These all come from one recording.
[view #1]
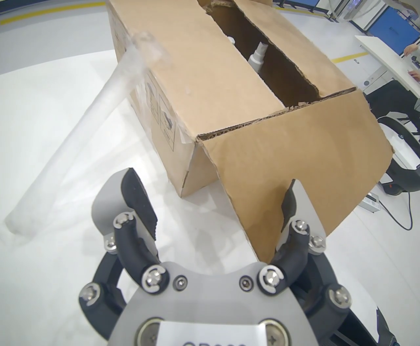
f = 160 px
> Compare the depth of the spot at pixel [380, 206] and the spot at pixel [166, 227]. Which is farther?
the spot at pixel [380, 206]
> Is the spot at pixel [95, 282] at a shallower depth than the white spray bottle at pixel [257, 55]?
yes
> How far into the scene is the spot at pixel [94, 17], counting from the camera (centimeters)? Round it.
about 129 cm
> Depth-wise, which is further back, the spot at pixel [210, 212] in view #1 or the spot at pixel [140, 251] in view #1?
the spot at pixel [210, 212] in view #1
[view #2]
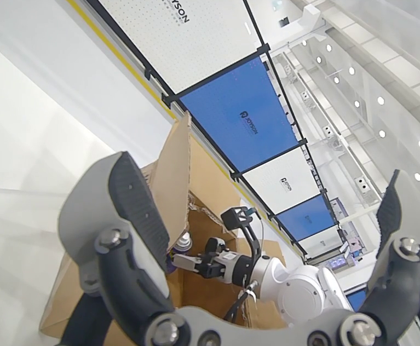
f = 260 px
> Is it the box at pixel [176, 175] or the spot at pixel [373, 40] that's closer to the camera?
the box at pixel [176, 175]
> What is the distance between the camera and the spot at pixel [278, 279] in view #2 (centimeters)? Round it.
about 45 cm
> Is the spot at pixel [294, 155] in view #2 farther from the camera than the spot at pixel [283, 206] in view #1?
yes
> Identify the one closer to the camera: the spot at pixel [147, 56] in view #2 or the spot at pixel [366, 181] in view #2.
the spot at pixel [147, 56] in view #2
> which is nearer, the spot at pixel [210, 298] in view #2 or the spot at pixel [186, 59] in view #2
the spot at pixel [210, 298] in view #2
